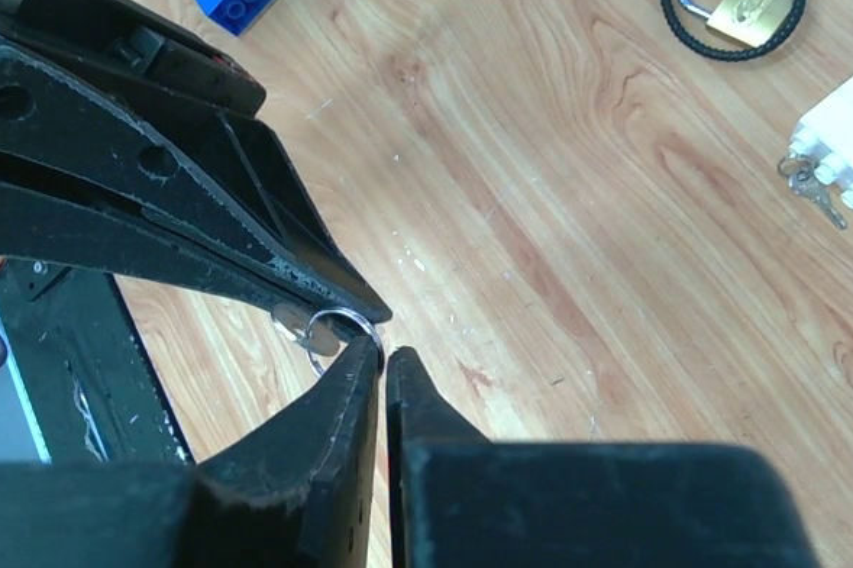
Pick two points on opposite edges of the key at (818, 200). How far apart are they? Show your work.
Physical span ≈ 3.3 cm
Edges: (795, 173), (841, 228)
Span in pixels = √((841 - 795)² + (228 - 173)²) = 72 px
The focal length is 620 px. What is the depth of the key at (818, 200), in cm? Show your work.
Depth = focal length · physical span / span in pixels = 620 · 3.3 / 72 = 28.4 cm
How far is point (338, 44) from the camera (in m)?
0.419
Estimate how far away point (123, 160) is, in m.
0.142
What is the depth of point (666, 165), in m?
0.324
